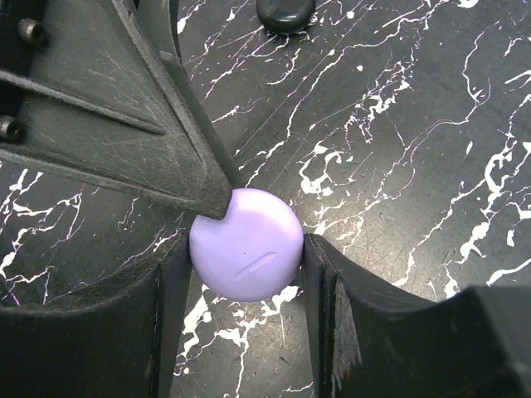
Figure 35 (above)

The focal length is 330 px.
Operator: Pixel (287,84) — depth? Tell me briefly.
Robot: Close to 268 millimetres.
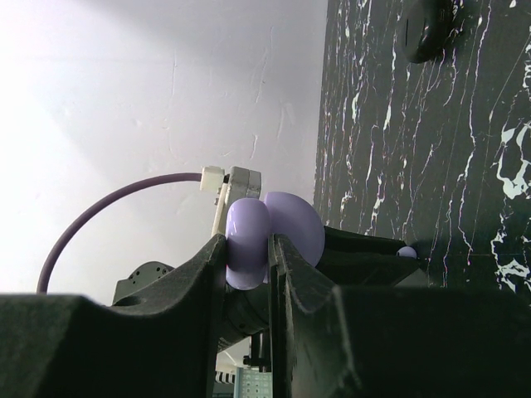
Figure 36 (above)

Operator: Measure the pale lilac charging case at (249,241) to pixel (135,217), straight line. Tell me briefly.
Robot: Around 736 millimetres, point to point.
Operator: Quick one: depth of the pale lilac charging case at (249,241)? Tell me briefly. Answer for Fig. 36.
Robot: Looks like 141 millimetres.
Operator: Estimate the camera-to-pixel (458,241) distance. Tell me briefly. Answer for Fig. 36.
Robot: Somewhere near 224 millimetres.
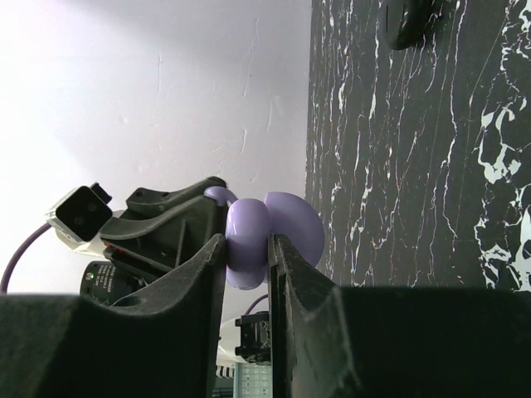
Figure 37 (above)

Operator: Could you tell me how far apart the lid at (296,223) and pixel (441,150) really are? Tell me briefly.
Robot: Somewhere around 131 millimetres.
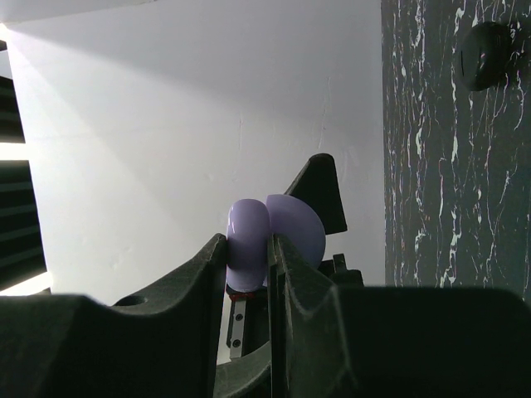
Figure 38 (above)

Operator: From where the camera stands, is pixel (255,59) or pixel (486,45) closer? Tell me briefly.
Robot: Pixel (486,45) is closer to the camera.
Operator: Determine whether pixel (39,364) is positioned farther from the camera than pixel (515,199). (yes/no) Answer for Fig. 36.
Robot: No.
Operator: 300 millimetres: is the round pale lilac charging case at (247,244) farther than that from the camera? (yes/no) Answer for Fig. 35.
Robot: No.
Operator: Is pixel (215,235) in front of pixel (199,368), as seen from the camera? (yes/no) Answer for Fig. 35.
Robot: Yes.
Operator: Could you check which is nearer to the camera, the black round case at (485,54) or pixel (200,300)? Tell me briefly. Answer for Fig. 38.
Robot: Pixel (200,300) is closest.
